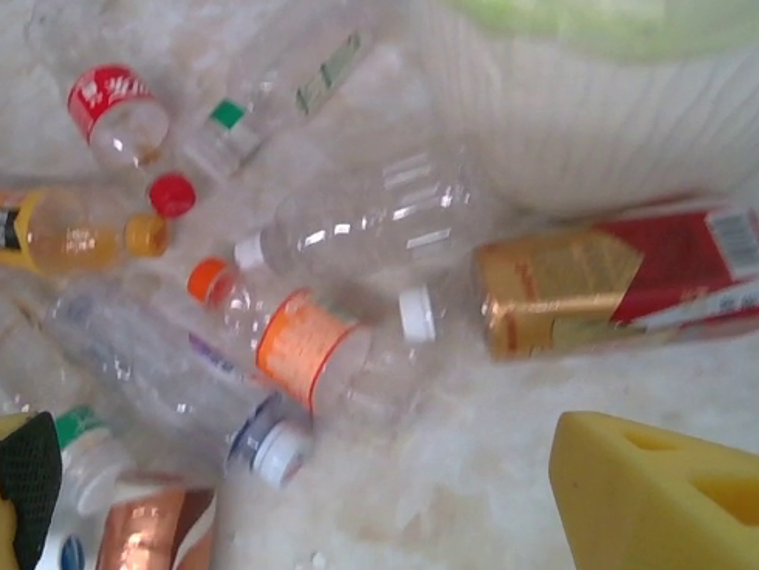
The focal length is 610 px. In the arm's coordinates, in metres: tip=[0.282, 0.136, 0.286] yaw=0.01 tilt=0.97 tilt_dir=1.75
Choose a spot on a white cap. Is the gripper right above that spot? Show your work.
White cap: at (285, 449)
Where the gripper would land: (425, 514)
Gap right in the image ≈ -0.067 m
Gap up in the image ≈ 0.030 m
Image right, in the arm's axes = (cos(yaw), sin(yaw)) = (cos(0.01), sin(0.01)) = (1.000, 0.010)
Image up, in the arm's axes = (-sin(yaw), cos(yaw)) = (-0.010, 1.000)
Move = gap right × image right + gap up × image up = -0.067 × (1.000, 0.010) + 0.030 × (-0.010, 1.000) = (-0.067, 0.029) m
Goal = tip + move = (0.282, 0.136) + (-0.067, 0.029) = (0.215, 0.165) m
Length of the move = √((-0.067)² + 0.029²) = 0.073 m
Lined up (within 0.02 m)? 0.073 ≥ 0.02, so no
